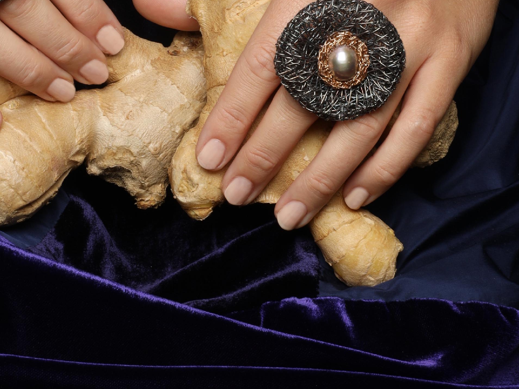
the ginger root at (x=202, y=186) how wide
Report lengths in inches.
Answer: 5.8 in
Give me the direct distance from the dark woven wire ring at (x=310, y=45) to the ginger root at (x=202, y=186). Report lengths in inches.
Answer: 3.3 in
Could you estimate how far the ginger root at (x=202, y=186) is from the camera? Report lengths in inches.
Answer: 15.3 in
